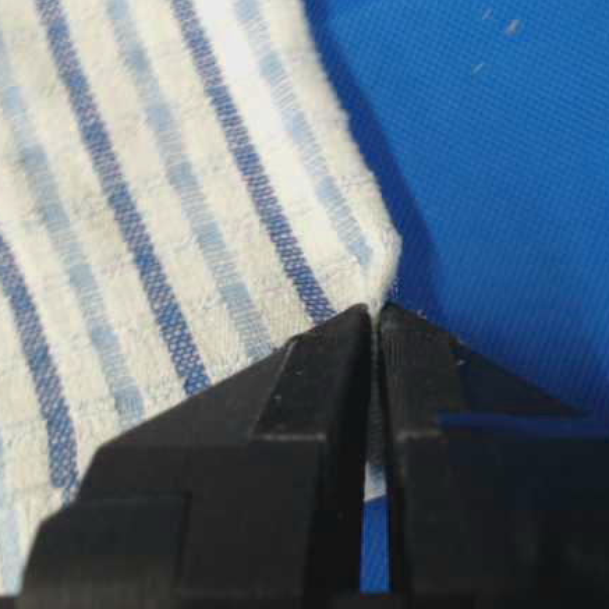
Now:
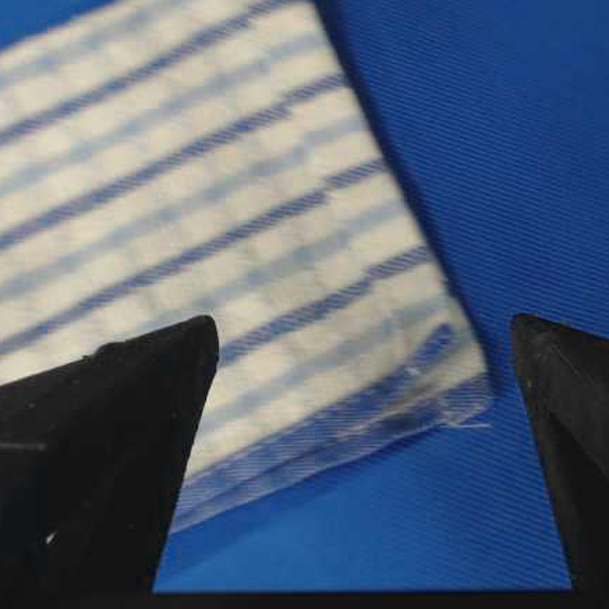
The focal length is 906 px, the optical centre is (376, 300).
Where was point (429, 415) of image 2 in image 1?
out of view
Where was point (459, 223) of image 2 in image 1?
out of view
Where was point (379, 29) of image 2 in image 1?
out of view
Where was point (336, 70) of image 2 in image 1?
out of view
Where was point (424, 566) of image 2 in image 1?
out of view
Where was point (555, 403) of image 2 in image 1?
on the gripper
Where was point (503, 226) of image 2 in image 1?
out of view
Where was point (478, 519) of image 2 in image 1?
out of view
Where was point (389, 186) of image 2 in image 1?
out of view
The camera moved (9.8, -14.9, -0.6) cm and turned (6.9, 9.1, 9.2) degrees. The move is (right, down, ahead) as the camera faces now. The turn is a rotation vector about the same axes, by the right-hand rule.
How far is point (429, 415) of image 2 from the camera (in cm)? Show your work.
Match in image 1: out of view, so can't triangulate
Depth ≈ 21.6 cm
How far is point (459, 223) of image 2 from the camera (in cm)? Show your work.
Match in image 1: out of view, so can't triangulate
Depth ≈ 23.5 cm
